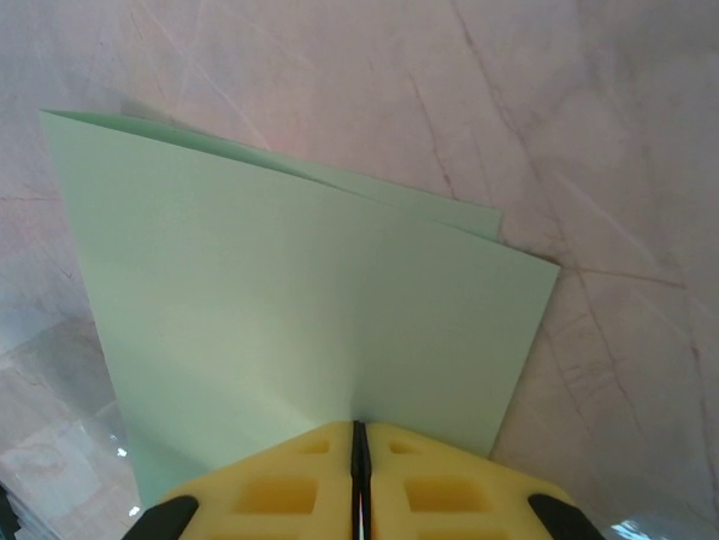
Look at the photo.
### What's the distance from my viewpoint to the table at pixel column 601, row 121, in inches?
2.0 in

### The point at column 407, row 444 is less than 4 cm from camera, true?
No

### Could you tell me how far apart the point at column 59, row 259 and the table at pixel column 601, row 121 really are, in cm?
13.9 cm

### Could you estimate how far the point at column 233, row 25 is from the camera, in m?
0.070 m

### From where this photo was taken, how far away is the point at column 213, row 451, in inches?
5.1 in

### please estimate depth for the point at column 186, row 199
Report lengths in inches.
3.5 in

